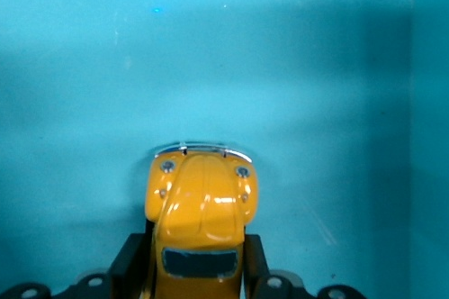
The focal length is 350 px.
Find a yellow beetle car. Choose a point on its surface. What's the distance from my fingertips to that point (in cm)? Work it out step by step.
Where the fingertips would meet: pixel (196, 254), depth ≈ 16.4 cm
Yellow beetle car: pixel (200, 248), depth ≈ 13.4 cm
Forward = object depth − fingertip depth = 13.4 − 16.4 = -3.0 cm
Right of the fingertips ≈ 0.4 cm
Down from the fingertips ≈ -1.3 cm
Total distance = √(forward² + right² + down²) = √((-3.0)² + 0.4² + (-1.3)²) = 3.3 cm
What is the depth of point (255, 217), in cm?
17.7
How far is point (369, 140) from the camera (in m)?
0.171
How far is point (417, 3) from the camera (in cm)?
14.9
